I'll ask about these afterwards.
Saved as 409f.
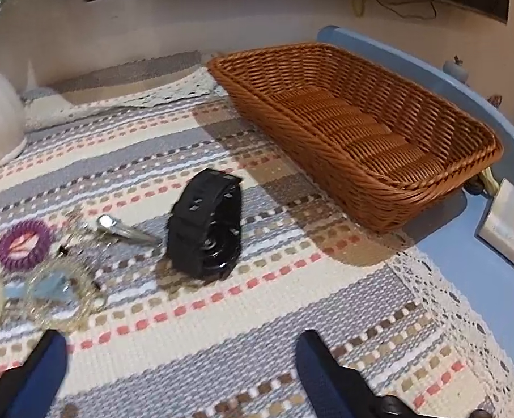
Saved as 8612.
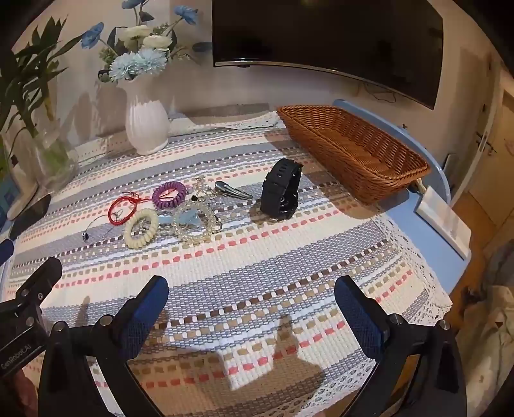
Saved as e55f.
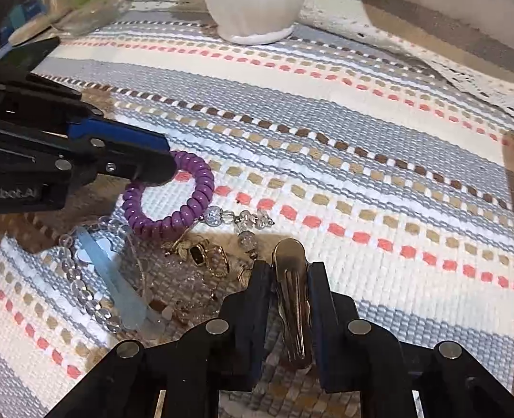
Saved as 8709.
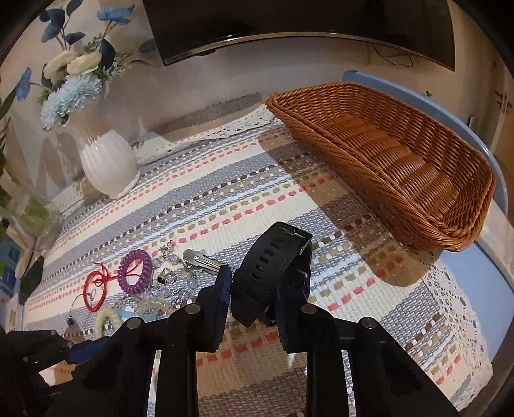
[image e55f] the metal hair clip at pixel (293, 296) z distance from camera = 12 cm
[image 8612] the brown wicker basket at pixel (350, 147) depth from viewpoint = 34 cm
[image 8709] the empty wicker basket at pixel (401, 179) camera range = 17 cm
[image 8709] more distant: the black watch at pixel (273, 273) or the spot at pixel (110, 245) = the spot at pixel (110, 245)
